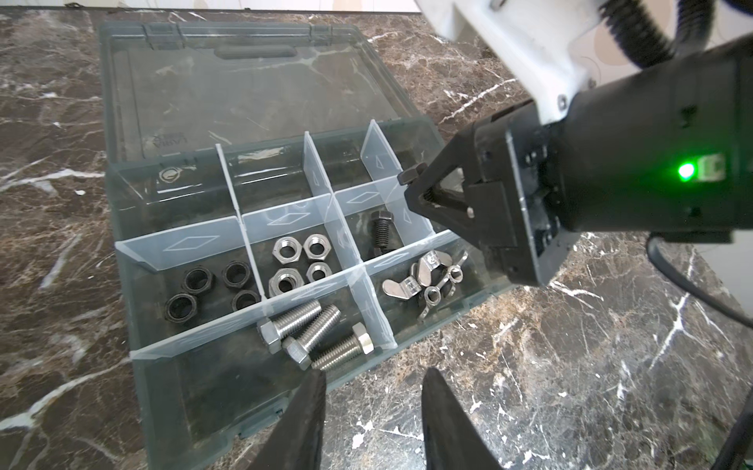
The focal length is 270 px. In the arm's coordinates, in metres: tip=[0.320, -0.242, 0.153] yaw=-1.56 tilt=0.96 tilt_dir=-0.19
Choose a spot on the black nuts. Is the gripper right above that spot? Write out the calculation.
Black nuts: pixel (207, 273)
Spot straight below the gripper: (332, 382)
Offset right in the picture ≈ -0.100 m
Offset up in the picture ≈ 0.073 m
Picture right, in the arm's axes = (cos(yaw), sin(yaw)) = (cos(-1.56), sin(-1.56)) = (0.011, -1.000)
Picture up, in the arm's axes = (-sin(yaw), cos(yaw)) = (1.000, 0.011)
Move = offset right * picture right + offset up * picture up = -0.100 * (0.011, -1.000) + 0.073 * (1.000, 0.011) = (0.072, 0.101) m
Target = tip + move = (0.320, -0.242) + (0.072, 0.101) = (0.392, -0.141) m
Length of the move = sqrt(0.072^2 + 0.101^2) = 0.124 m
Lined up (within 0.02 m)? 0.124 >= 0.02, so no
